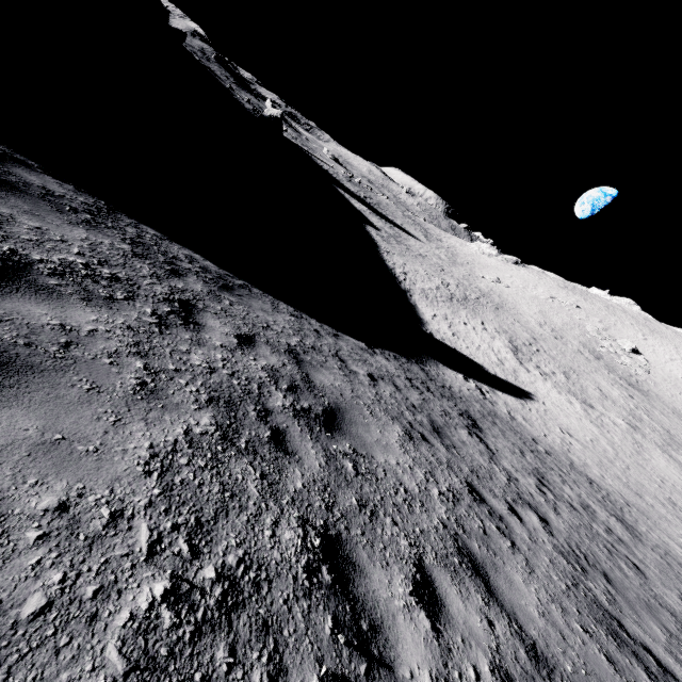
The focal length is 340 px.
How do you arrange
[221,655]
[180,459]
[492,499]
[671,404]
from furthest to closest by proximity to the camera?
[671,404] > [492,499] > [180,459] > [221,655]

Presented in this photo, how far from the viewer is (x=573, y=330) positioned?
5050cm

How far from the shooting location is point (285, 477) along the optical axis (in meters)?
3.28

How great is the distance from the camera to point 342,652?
218 centimetres

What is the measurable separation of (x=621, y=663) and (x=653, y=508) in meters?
15.0

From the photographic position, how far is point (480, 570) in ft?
12.9

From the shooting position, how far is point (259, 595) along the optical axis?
2156mm

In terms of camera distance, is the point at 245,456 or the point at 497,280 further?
the point at 497,280

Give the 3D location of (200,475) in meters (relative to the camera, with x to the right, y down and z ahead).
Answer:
(-1.09, 1.05, 2.66)

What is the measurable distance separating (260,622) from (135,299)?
3.93 metres

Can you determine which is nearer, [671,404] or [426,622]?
[426,622]

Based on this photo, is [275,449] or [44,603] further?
[275,449]

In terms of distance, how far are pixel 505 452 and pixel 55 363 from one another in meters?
11.2

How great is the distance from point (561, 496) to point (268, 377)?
368 inches

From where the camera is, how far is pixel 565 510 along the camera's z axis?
27.7ft

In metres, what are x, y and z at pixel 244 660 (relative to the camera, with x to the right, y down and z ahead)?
(-0.51, 1.69, 1.81)

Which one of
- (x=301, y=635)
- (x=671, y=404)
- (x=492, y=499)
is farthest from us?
(x=671, y=404)

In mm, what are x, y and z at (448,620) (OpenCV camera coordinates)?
(935, 2442, 2977)

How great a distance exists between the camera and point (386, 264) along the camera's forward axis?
36031 mm

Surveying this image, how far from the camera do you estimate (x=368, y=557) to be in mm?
3070

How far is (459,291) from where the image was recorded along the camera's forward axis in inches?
1650

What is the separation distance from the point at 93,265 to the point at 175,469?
3.37m

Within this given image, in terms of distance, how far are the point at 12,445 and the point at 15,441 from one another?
4 cm
